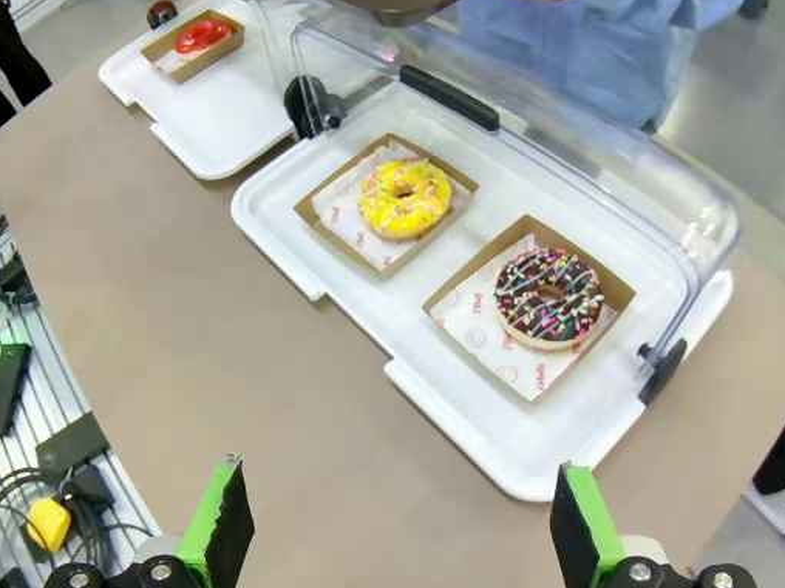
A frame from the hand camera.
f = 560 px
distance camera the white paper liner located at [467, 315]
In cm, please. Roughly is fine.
50 cm
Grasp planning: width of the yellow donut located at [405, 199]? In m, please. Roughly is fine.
0.09 m
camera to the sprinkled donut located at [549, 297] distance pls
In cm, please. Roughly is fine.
46 cm
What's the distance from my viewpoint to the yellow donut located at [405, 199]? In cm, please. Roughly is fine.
54 cm
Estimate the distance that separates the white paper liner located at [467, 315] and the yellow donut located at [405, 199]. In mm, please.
132 mm
